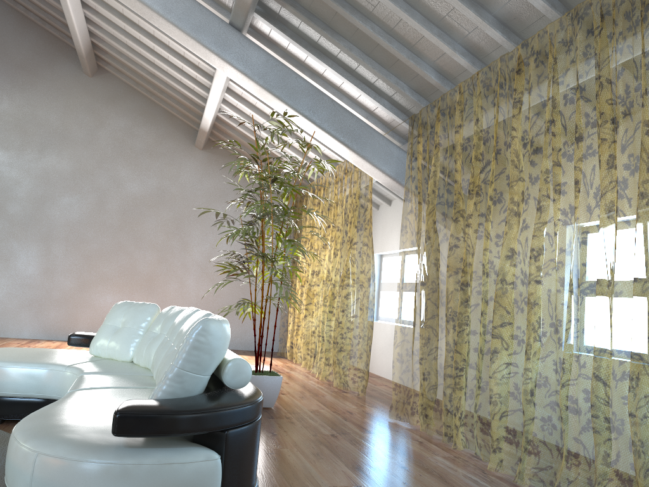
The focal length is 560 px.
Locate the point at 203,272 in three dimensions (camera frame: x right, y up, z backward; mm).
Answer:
(-1952, -466, -9086)

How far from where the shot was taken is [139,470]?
1.76m

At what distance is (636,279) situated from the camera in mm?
10118

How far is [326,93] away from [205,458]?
14.3 feet

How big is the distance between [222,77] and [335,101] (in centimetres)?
159

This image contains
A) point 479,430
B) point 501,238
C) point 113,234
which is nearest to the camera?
point 479,430

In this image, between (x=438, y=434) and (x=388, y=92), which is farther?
(x=438, y=434)

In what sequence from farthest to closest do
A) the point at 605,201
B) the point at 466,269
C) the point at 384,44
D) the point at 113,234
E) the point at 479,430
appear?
the point at 466,269
the point at 605,201
the point at 113,234
the point at 479,430
the point at 384,44

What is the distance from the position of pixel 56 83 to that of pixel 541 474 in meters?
8.92

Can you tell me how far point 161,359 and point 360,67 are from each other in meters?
3.23

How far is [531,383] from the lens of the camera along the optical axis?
38.3 feet

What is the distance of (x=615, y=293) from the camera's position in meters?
7.50

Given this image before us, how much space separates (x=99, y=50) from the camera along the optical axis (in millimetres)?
8204

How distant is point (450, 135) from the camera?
33.7 feet

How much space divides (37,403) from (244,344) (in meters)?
5.81

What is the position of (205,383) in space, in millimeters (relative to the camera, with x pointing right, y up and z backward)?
(-459, -540, -2170)

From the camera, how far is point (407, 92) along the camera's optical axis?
4818 millimetres

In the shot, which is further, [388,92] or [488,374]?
[488,374]

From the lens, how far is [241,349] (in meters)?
9.17

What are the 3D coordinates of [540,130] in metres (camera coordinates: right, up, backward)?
(3.35, 1.76, -8.72)

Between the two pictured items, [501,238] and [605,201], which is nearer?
[501,238]

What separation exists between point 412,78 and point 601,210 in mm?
6585

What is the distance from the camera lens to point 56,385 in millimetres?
3443
